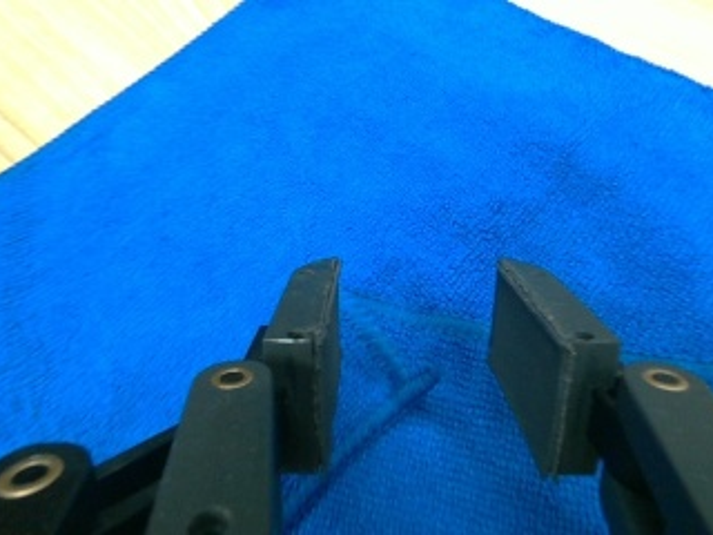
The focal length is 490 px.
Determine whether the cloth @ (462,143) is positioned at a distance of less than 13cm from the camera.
No.
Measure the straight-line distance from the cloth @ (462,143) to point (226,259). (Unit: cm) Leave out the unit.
8.6
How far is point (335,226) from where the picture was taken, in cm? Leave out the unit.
15.1
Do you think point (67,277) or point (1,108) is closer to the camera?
point (67,277)
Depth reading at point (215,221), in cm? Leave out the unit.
15.7
